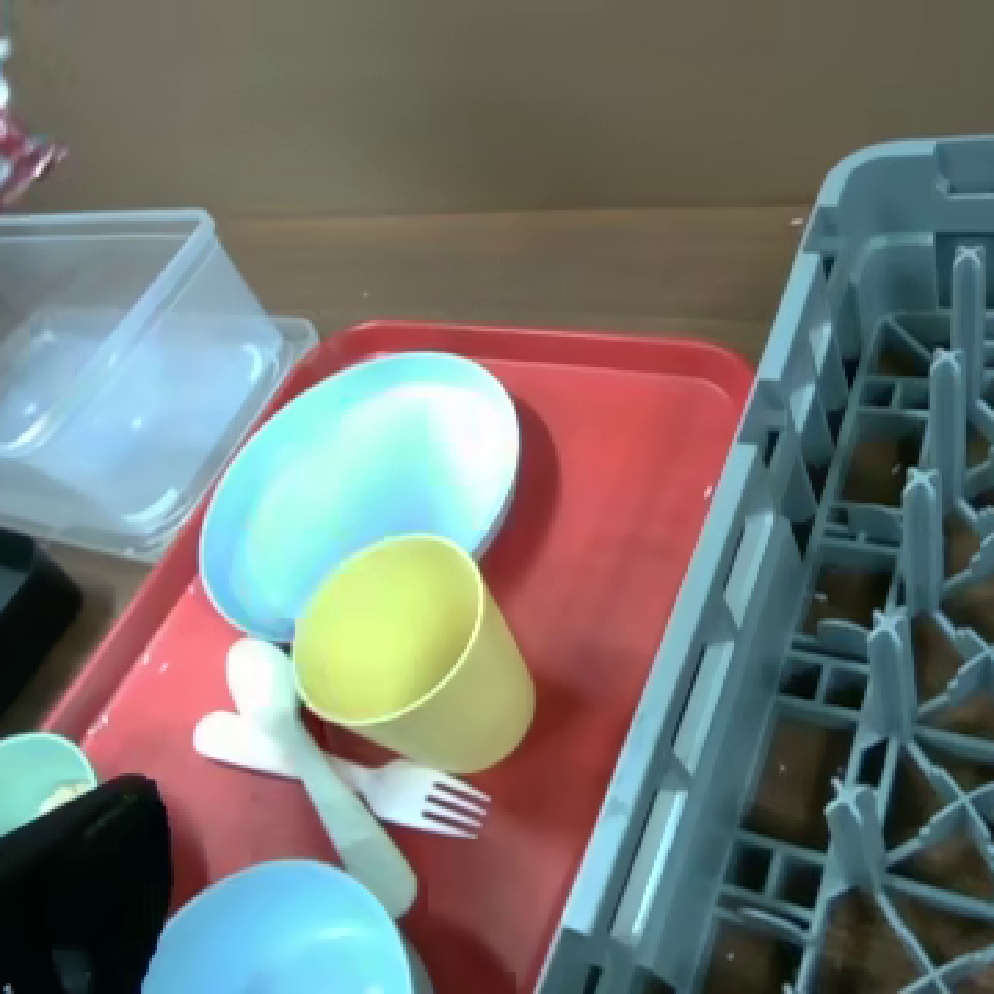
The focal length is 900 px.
the cup lateral displacement:
Left 77 millimeters
estimated depth of the cup:
353 millimeters
